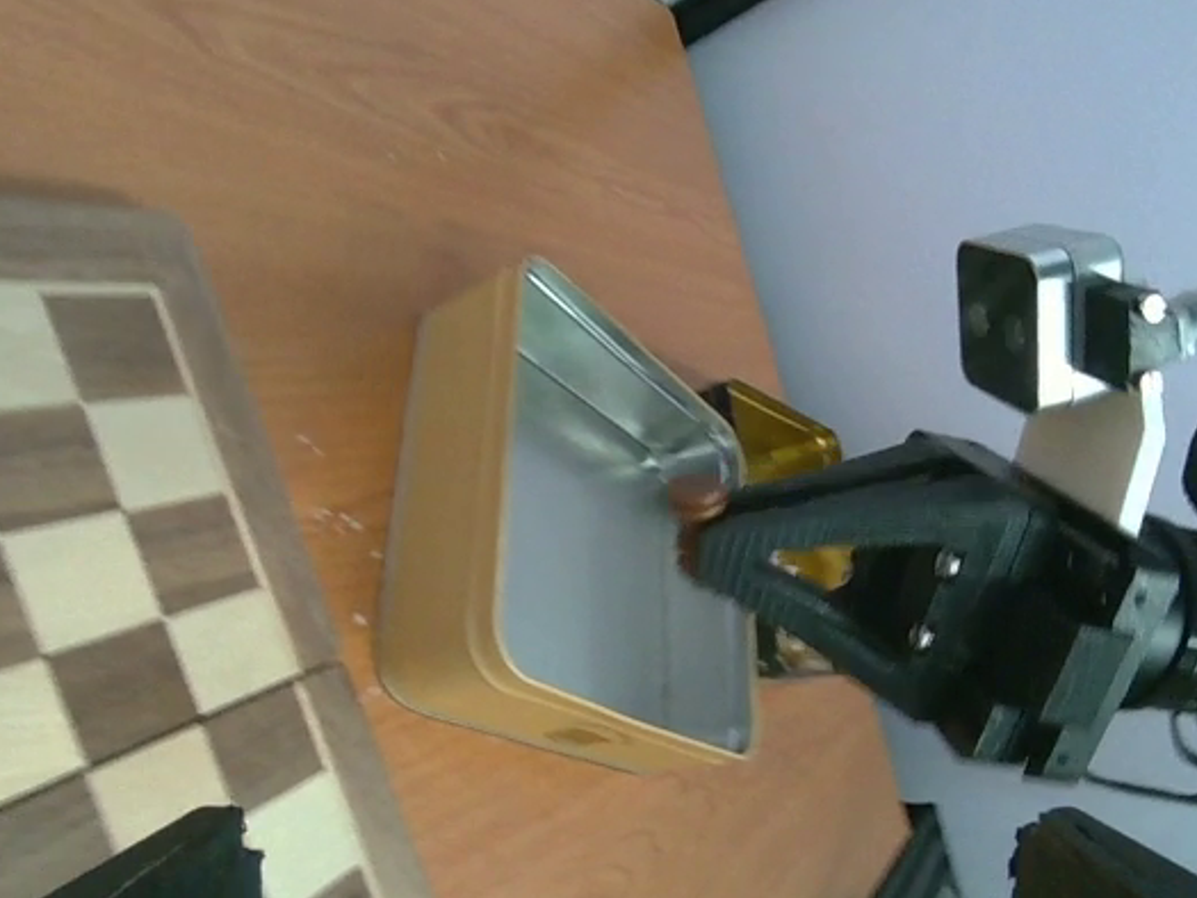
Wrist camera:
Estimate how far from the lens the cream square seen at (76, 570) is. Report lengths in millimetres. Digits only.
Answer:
217
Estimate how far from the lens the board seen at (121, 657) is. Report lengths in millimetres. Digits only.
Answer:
221
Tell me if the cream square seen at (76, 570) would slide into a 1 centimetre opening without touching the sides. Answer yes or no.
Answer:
No
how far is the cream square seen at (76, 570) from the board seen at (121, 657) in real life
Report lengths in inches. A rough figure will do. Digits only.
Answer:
1
